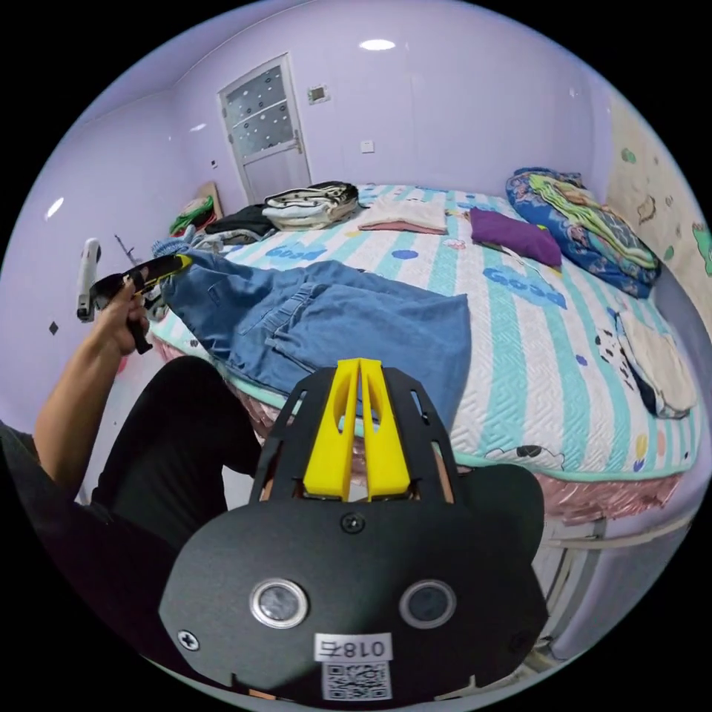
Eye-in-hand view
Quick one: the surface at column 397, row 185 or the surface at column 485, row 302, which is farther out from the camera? the surface at column 397, row 185
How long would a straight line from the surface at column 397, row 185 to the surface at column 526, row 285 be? 154 cm
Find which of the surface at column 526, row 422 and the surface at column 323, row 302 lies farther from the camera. the surface at column 323, row 302
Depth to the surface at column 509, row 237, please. 56 cm
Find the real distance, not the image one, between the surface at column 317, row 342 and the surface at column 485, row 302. 41 cm
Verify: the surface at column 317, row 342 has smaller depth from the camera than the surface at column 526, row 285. yes
